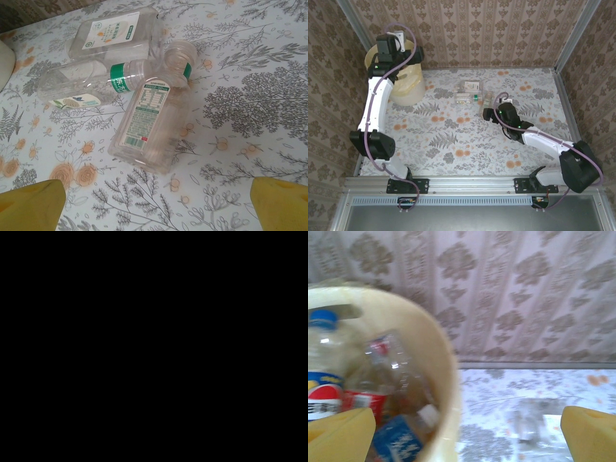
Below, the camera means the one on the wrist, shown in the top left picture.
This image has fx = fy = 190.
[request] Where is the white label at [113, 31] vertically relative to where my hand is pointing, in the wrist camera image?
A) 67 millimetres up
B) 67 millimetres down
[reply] A)
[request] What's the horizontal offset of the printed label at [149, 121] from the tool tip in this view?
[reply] 6 millimetres to the left
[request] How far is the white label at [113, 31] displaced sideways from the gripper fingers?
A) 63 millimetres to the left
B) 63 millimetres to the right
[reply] A)
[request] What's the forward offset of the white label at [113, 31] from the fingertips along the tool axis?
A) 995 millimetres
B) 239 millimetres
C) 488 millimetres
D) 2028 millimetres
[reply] B)
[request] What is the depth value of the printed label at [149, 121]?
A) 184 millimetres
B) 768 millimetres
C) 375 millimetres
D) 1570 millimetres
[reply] A)
